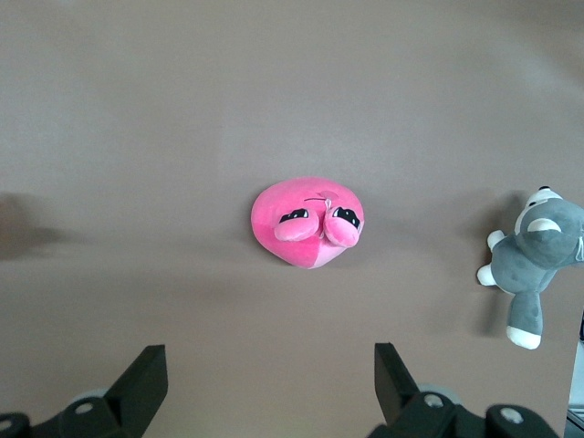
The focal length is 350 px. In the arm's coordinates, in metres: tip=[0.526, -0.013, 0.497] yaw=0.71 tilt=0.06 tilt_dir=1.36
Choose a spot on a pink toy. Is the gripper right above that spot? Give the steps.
Pink toy: pixel (307, 219)
Spot straight below the gripper: (272, 240)
Error right in the image: about 0.047 m
Error up in the image: about 0.036 m
Image right, in the arm's axes = (cos(yaw), sin(yaw)) = (cos(0.71), sin(0.71)) = (0.758, 0.652)
Image up, in the arm's axes = (-sin(yaw), cos(yaw)) = (-0.652, 0.758)
Move = error right * image right + error up * image up = 0.047 * (0.758, 0.652) + 0.036 * (-0.652, 0.758) = (0.012, 0.058) m
Goal = tip + move = (0.526, -0.013) + (0.012, 0.058) = (0.538, 0.045) m
Distance to move = sqrt(0.012^2 + 0.058^2) = 0.059 m
Lined up (within 0.02 m)? 0.059 >= 0.02, so no
